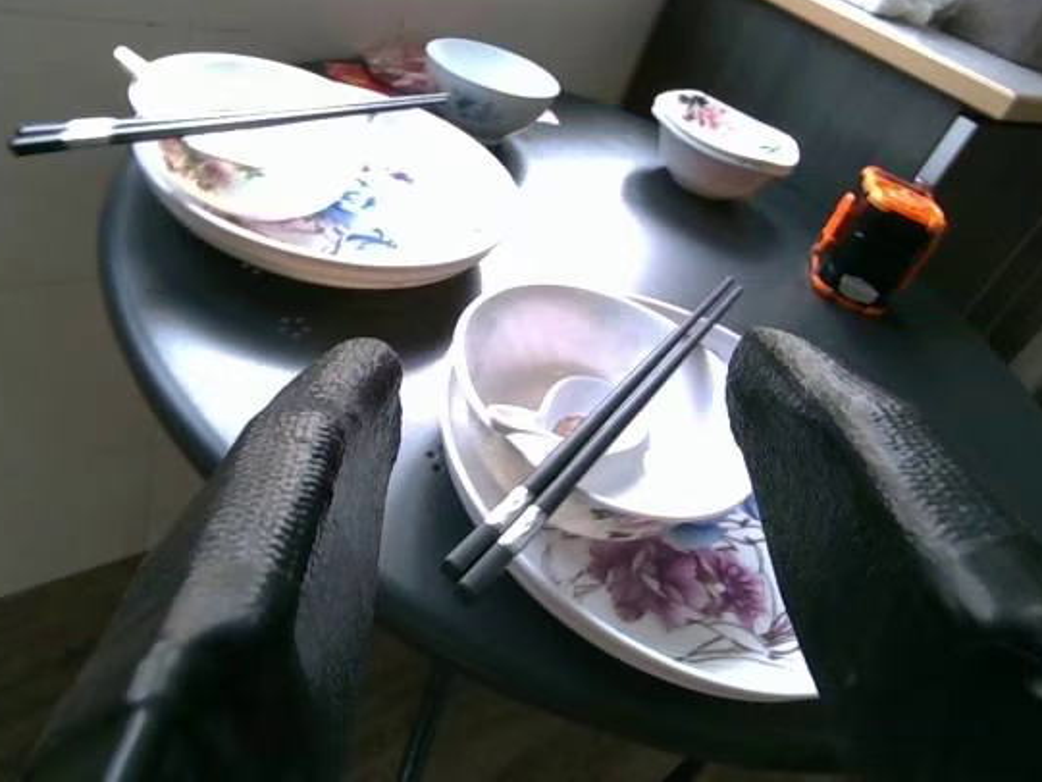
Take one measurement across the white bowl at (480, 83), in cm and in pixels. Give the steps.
True size ≈ 9.7 cm
Opposite edges: (426, 47), (535, 119)
Size in pixels = √((535 - 426)² + (119 - 47)²) = 131 px
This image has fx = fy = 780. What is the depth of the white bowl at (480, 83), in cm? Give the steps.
Depth = focal length × true size / size in pixels = 780 × 9.7 / 131 = 57.8 cm
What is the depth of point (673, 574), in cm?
31.5
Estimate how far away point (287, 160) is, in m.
0.395
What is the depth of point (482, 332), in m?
0.337
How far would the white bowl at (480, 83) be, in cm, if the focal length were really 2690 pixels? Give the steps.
Depth = focal length × true size / size in pixels = 2690 × 9.7 / 131 = 199.2 cm
